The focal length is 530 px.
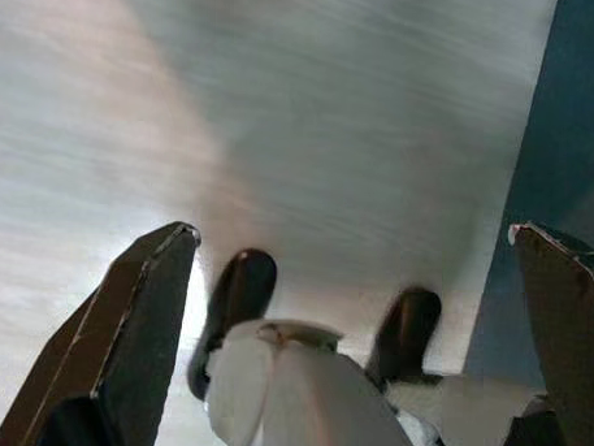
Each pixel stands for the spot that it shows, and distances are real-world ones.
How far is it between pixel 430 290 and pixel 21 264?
0.487m

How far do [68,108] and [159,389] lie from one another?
0.562m

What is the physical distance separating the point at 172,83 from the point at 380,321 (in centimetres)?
38.4

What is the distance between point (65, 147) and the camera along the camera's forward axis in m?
0.588

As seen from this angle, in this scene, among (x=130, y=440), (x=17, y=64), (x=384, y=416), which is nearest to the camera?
(x=130, y=440)

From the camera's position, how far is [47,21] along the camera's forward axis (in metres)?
0.566

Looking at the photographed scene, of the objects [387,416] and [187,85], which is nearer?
[387,416]

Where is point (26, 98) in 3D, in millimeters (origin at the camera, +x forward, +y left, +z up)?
(574, 292, 136)

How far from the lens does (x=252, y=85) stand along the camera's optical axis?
60.7 centimetres

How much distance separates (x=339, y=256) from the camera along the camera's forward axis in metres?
0.652

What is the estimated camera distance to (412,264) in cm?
67.1

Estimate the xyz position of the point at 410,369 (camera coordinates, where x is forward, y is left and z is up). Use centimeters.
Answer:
(64.3, -13.7, -17.6)

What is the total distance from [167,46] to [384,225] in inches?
13.10

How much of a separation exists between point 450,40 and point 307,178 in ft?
0.821

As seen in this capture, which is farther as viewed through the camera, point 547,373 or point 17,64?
point 17,64

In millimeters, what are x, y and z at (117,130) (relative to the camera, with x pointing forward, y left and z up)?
(594, 200, 104)

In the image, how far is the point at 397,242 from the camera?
663 millimetres

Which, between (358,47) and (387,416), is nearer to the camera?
(387,416)

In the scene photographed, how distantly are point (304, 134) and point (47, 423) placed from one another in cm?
57.4

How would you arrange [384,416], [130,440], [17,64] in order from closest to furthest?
[130,440], [384,416], [17,64]

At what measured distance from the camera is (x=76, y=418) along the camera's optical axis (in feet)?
0.235

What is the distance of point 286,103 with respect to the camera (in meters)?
0.616

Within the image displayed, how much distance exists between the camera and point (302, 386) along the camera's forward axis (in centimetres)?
24.5
